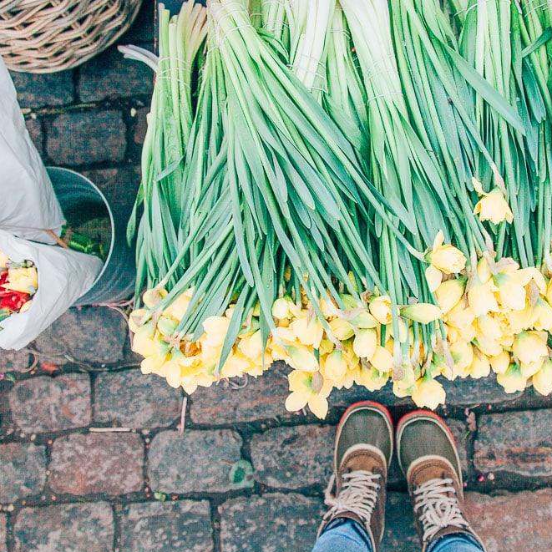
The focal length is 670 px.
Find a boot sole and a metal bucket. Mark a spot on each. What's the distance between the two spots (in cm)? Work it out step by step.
Boot sole: at (427, 418), depth ≈ 114.1 cm
Metal bucket: at (118, 246), depth ≈ 98.7 cm
Gap in the image plane ≈ 55.7 cm
Depth gap = 114.1 - 98.7 = 15.4 cm
Total distance = √(gap in the image plane² + depth gap²) = √(55.7² + 15.4²) = 57.8 cm
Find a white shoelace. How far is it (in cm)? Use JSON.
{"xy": [438, 507], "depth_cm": 104.2}
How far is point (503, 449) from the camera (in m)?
1.131
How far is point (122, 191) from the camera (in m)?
1.168
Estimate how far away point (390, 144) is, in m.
0.755
